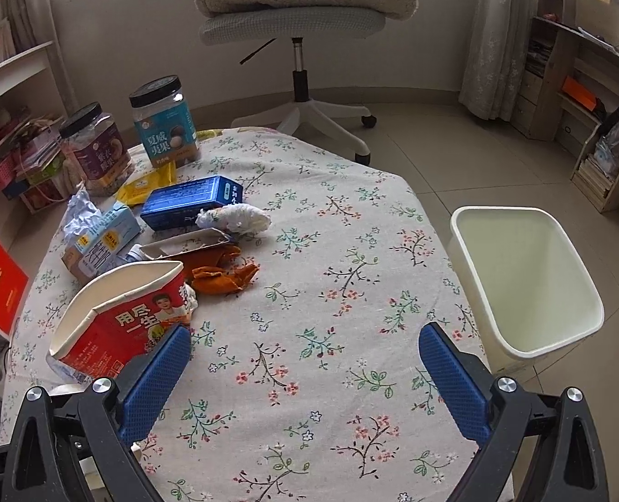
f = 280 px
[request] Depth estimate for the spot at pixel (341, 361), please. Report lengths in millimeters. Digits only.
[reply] 230
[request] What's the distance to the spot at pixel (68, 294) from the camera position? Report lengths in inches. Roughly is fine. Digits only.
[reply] 11
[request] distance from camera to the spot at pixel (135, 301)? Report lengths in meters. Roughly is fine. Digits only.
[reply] 0.19
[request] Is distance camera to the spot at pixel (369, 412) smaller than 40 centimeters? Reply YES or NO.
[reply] YES.
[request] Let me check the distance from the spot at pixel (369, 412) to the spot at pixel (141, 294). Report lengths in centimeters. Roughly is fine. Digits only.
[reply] 20
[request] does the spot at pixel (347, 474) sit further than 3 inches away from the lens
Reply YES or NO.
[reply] YES.
